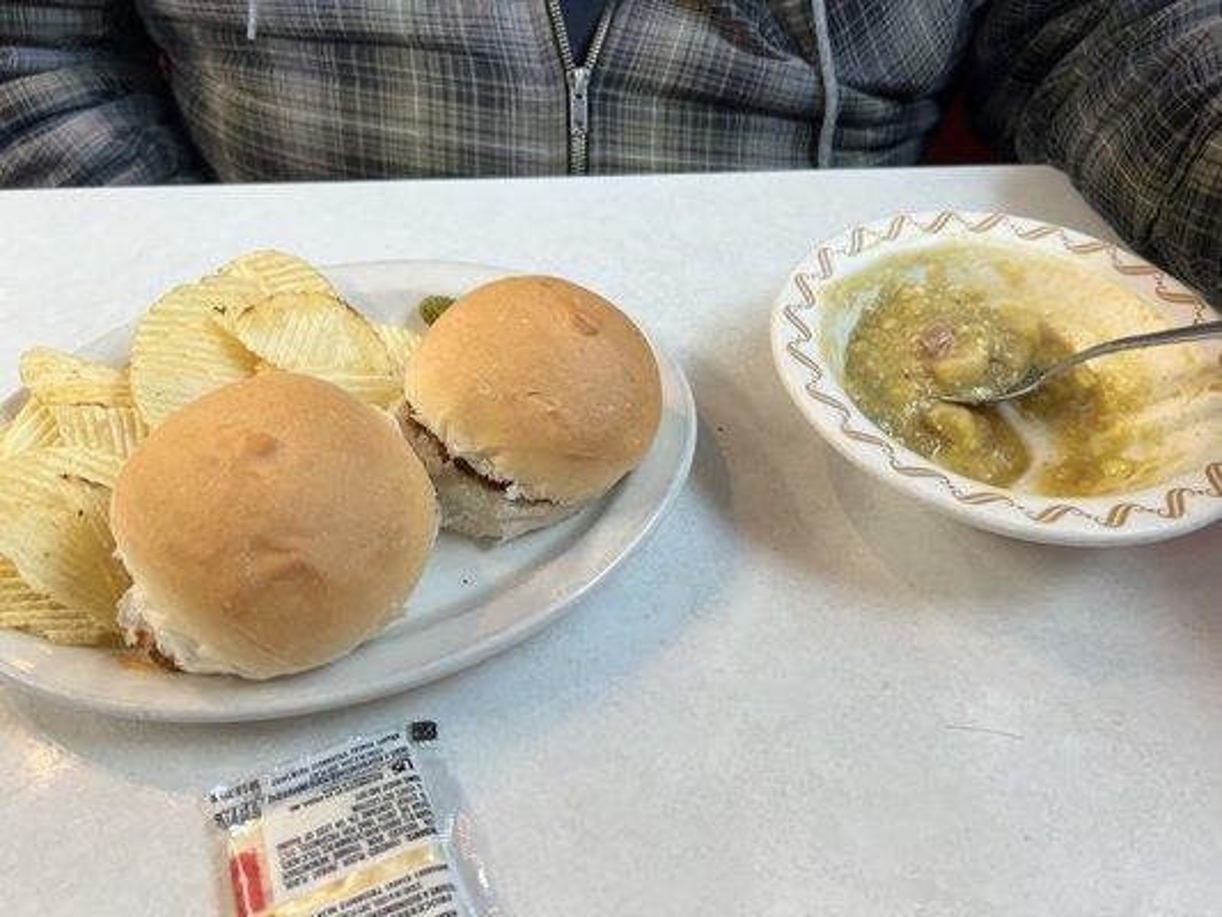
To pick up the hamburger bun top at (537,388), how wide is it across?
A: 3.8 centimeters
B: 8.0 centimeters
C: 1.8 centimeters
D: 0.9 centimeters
B: 8.0 centimeters
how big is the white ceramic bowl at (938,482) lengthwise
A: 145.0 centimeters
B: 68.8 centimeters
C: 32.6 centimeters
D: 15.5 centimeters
D: 15.5 centimeters
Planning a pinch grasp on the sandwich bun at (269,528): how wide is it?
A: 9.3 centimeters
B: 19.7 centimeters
A: 9.3 centimeters
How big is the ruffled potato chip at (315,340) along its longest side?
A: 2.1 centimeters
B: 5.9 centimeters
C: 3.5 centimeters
B: 5.9 centimeters
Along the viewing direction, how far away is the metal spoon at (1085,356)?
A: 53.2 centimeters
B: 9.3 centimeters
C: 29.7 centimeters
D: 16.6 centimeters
A: 53.2 centimeters
